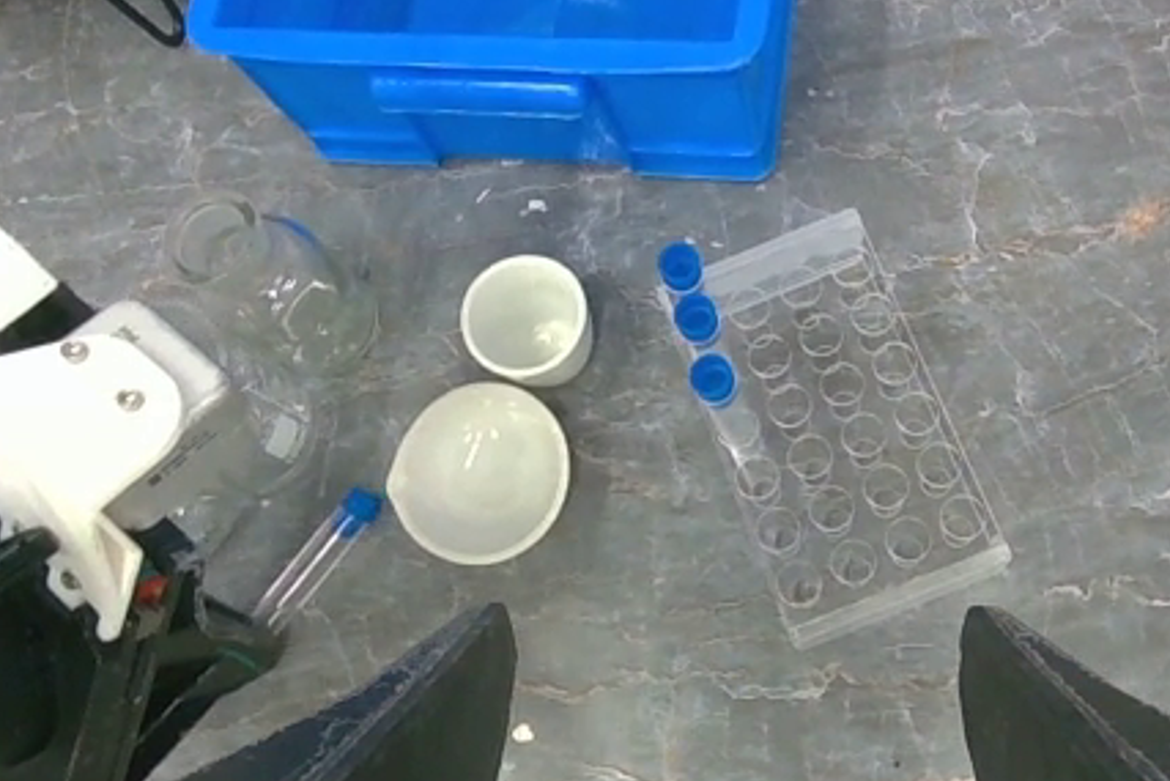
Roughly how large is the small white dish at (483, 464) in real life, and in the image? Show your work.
Actual size ≈ 6.4 cm
Edge pixels: (417, 540), (546, 410)
Size in the image = √((546 − 417)² + (540 − 410)²) = 183 px
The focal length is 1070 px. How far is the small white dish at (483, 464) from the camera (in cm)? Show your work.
Distance from the camera = focal length × actual size / size in the image = 1070 × 6.4 / 183 = 37.4 cm
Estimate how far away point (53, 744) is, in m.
0.284
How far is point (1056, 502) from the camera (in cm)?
37.4
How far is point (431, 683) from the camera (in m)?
0.112
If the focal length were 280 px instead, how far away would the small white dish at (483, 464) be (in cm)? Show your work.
Distance from the camera = focal length × actual size / size in the image = 280 × 6.4 / 183 = 9.8 cm
